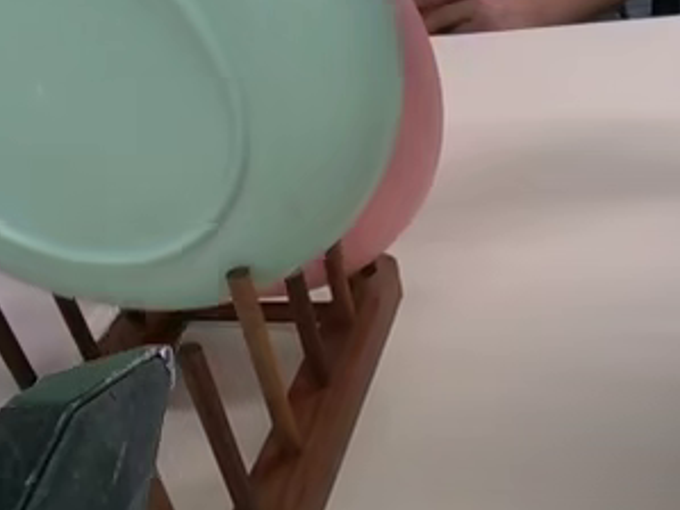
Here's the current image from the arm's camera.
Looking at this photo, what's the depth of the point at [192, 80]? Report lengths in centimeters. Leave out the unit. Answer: 23.7
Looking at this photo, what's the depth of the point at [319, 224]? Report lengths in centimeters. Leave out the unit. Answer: 27.4
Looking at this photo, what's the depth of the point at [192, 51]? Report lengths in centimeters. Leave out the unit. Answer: 23.1
